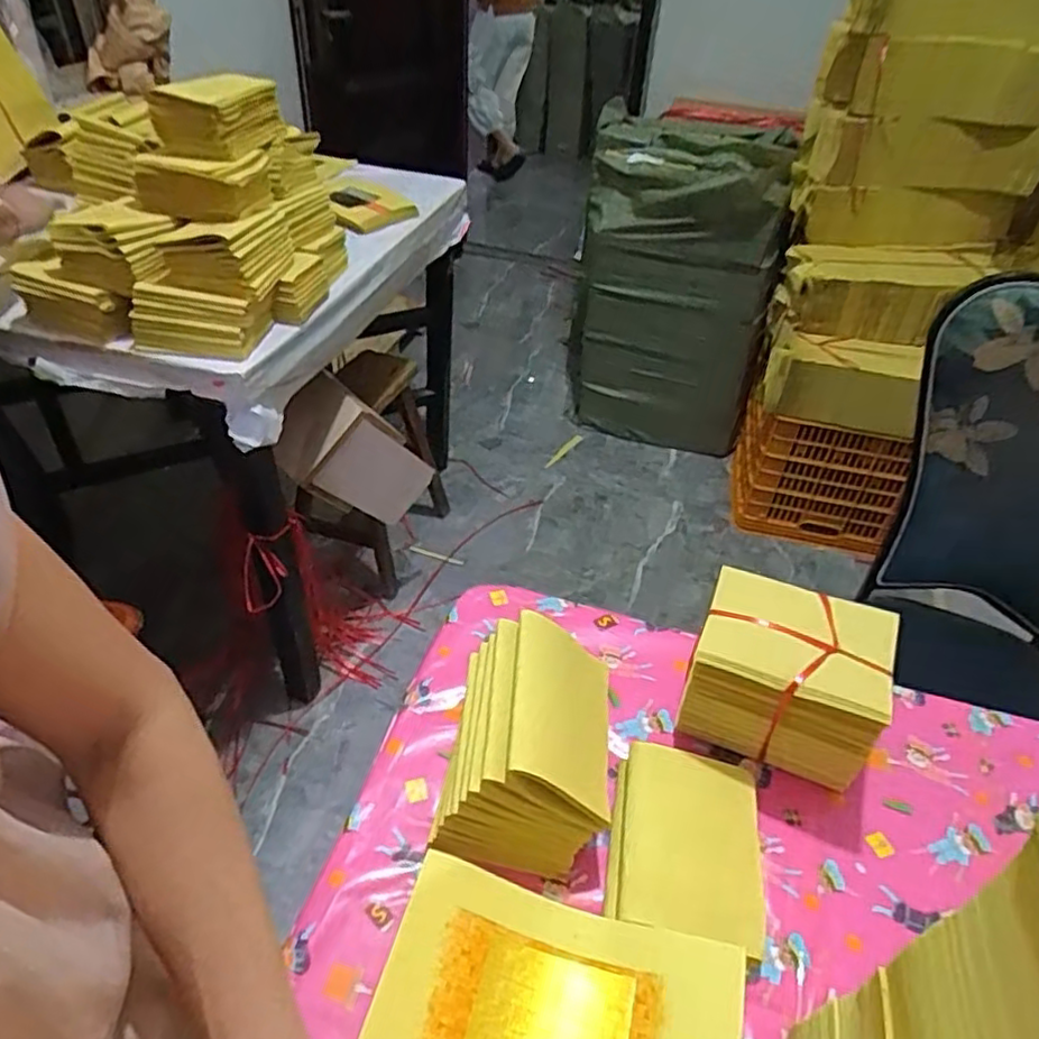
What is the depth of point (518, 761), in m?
0.576
